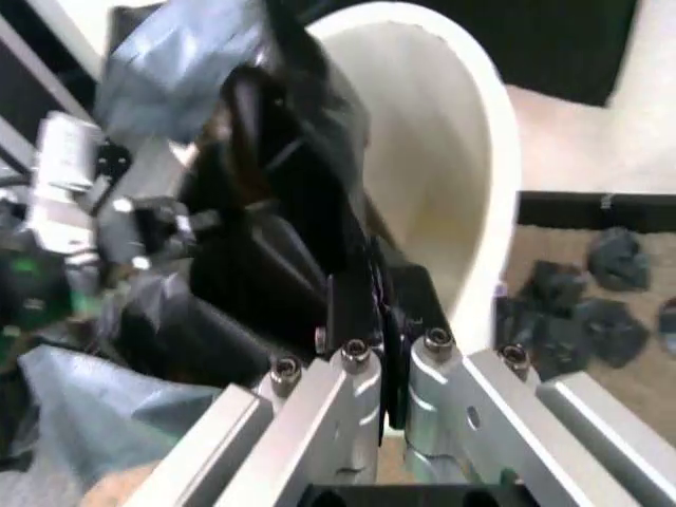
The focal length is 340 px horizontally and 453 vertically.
Checking pixel (20, 139) against pixel (624, 247), the one with less depth is pixel (624, 247).
Along the camera's viewing axis, pixel (481, 33) is 339 mm out.
The 3D distance between pixel (624, 247) and pixel (481, 33) comes to 286 mm.
